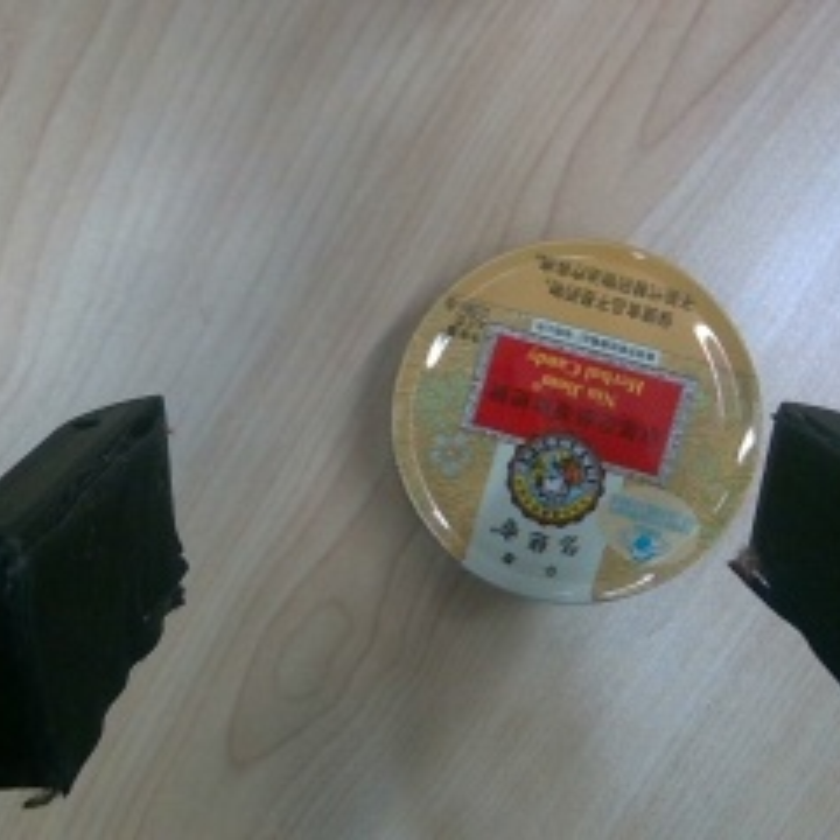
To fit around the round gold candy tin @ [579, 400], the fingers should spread 6.8 cm.
